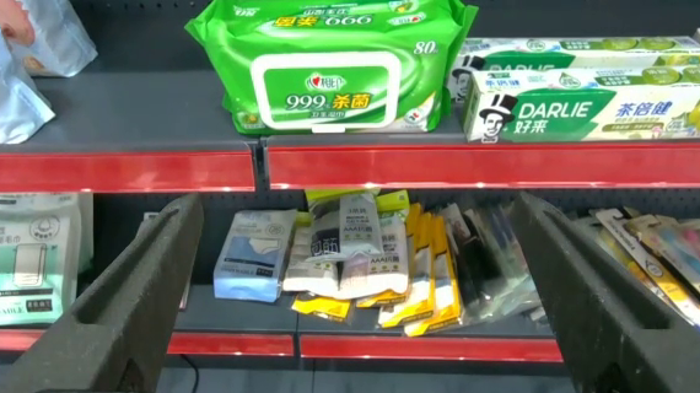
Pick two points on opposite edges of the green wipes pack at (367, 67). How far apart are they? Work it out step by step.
Physical size ≈ 18.5 cm
Endpoints: (215, 67), (450, 67)
Size in pixels = 450 − 215 = 235 px
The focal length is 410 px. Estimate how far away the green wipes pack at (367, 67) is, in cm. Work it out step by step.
Distance = focal length × physical size / size in pixels = 410 × 18.5 / 235 = 32.3 cm
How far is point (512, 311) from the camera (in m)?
0.671
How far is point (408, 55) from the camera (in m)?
0.308
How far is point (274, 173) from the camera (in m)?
0.390
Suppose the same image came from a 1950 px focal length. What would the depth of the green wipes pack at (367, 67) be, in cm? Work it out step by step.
Distance = focal length × physical size / size in pixels = 1950 × 18.5 / 235 = 153.5 cm
